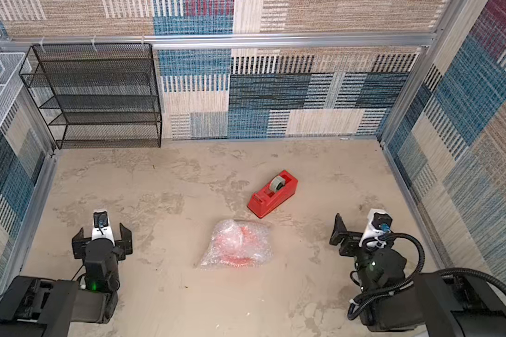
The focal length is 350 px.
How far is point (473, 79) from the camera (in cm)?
84.8
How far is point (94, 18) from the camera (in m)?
0.92
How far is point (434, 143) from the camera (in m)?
1.01
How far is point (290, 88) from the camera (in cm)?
111.5
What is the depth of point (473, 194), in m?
0.87
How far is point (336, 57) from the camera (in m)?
1.03
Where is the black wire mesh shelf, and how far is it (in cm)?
(93, 96), 111.8 cm
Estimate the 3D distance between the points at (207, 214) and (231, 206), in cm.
7.9
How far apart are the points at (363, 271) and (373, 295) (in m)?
0.06
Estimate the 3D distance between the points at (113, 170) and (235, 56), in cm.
53.1
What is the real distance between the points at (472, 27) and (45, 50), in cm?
108.5
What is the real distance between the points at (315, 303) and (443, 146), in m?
0.56
